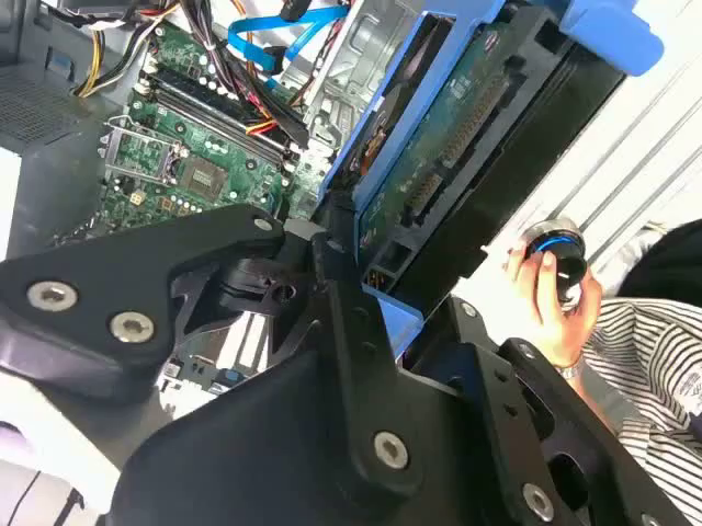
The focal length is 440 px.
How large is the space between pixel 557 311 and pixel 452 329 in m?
0.41

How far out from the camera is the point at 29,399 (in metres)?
0.06

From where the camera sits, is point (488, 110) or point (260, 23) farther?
point (260, 23)

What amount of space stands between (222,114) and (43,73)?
0.17 meters

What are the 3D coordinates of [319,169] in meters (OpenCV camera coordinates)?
(-0.030, -0.094, 0.445)

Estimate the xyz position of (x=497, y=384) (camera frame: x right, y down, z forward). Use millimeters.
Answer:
(30, 25, 88)

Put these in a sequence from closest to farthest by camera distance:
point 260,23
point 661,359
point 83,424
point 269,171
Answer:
point 83,424, point 260,23, point 269,171, point 661,359

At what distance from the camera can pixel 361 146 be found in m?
0.18

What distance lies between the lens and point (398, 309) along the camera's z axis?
114mm

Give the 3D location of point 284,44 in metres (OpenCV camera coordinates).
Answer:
(-0.059, -0.199, 0.396)

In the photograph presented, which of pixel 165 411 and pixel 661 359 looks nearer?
pixel 165 411

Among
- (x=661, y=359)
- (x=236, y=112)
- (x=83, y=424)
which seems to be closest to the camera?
(x=83, y=424)

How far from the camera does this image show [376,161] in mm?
145

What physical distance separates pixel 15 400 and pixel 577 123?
114 mm

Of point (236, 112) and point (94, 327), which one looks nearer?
point (94, 327)

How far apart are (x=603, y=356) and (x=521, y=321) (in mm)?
469

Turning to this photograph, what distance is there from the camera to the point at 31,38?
394mm

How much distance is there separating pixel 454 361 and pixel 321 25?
12.13 inches

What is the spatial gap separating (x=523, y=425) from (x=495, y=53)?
8.1cm

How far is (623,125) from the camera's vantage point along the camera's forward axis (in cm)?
42.9

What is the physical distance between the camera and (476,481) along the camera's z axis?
0.07 meters

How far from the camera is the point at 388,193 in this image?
0.417ft

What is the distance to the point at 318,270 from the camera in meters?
0.11
